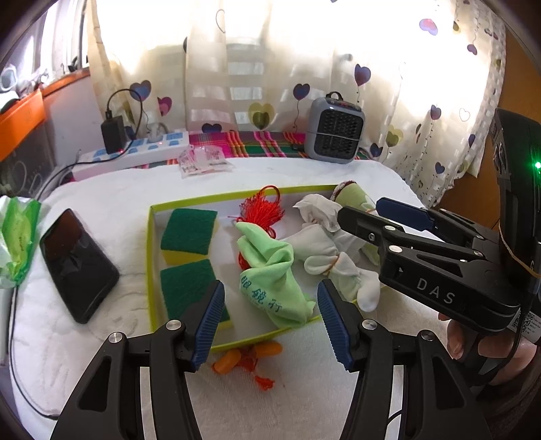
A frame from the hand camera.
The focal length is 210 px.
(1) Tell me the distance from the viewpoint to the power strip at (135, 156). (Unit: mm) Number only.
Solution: 300
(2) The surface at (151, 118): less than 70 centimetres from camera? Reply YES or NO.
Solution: YES
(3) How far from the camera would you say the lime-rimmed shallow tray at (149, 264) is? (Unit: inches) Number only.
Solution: 6.0
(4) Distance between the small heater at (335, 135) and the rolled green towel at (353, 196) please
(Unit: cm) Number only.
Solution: 18.3
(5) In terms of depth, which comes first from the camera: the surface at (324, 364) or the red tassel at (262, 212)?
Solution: surface at (324, 364)
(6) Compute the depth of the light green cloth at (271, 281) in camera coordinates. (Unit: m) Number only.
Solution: 0.141
